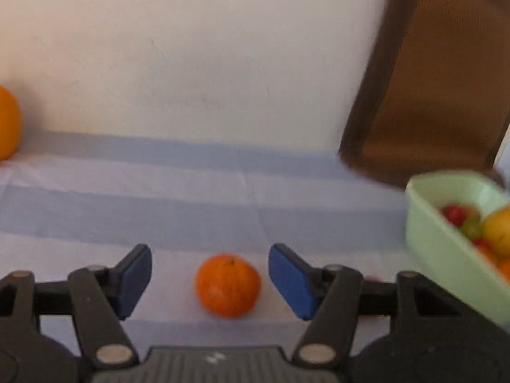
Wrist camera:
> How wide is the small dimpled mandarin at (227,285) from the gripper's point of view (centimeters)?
I'd put it at 3.9 cm.
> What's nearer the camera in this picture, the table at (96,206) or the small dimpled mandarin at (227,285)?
The small dimpled mandarin is the nearer one.
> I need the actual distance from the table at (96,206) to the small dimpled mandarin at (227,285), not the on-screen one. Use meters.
Straight line: 0.137 m.
